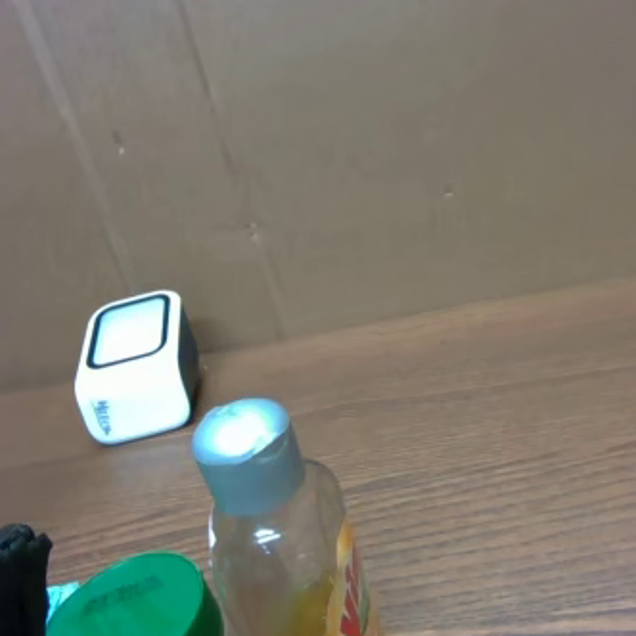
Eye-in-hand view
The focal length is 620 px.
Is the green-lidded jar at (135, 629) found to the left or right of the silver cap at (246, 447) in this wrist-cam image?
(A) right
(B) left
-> B
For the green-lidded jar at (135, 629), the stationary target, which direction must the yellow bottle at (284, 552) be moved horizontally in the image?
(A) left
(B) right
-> A
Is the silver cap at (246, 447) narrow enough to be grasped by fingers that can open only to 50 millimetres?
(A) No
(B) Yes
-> B
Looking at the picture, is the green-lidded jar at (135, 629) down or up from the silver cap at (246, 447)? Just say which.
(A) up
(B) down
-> B
